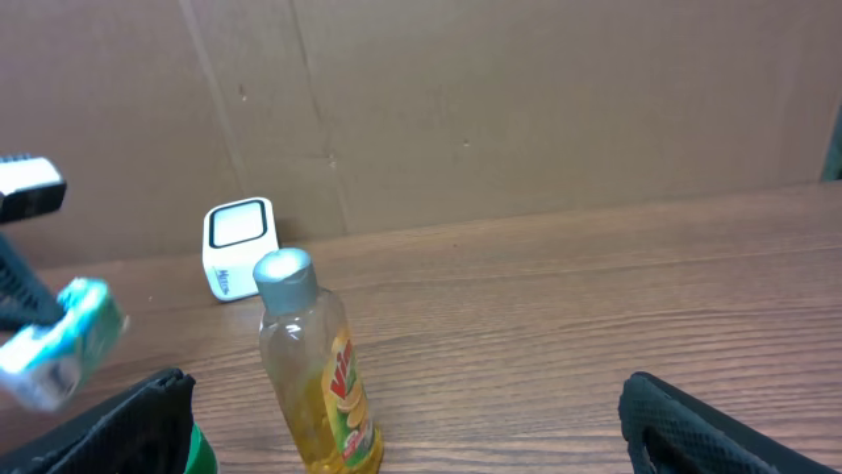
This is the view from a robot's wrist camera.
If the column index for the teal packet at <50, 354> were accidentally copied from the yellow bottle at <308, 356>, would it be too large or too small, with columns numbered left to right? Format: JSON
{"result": "too large"}
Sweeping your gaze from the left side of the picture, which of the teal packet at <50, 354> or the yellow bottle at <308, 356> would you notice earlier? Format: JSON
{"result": "the teal packet"}
